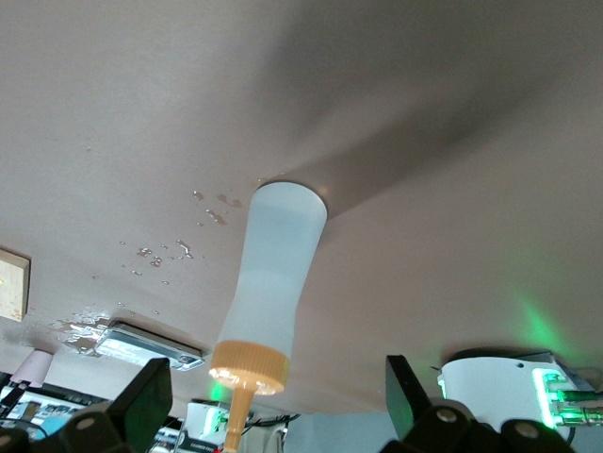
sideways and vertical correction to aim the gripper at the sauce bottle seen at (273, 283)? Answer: Lining the jaws up with the sauce bottle seen at (273, 283) requires a translation of 10 mm left and 8 mm up.
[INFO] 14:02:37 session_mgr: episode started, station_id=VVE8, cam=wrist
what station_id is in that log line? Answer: The station_id is VVE8.
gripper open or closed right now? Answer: Open
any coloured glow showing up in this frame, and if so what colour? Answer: Yes, green
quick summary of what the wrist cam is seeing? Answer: A translucent white squeeze bottle with an orange collar and nozzle appears upside down on a pale surface with liquid droplets beside it, with dark gripper fingers at the bottom edge and other equipment around.
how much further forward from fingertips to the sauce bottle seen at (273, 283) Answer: To be level with the sauce bottle seen at (273, 283), the gripper must still advance 103 mm.
